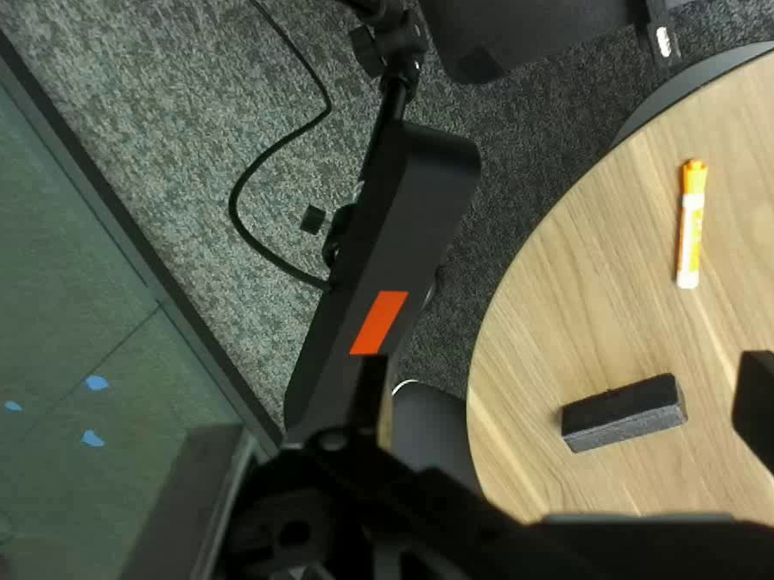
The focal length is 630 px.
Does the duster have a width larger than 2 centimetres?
yes
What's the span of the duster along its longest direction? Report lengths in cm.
around 13 centimetres
